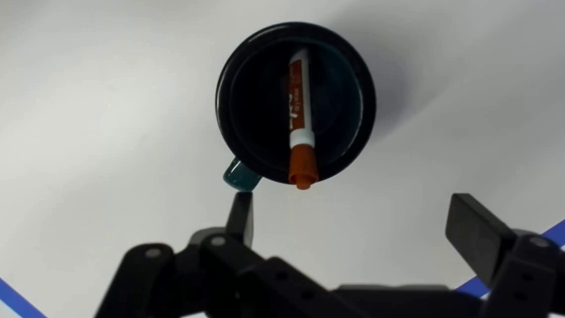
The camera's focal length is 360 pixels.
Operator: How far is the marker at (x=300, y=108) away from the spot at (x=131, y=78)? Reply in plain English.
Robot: ~6.7 inches
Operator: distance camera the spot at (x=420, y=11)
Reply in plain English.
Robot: Roughly 11.8 inches.
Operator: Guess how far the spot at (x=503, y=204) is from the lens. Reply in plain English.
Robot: Roughly 13.6 inches from the viewpoint.
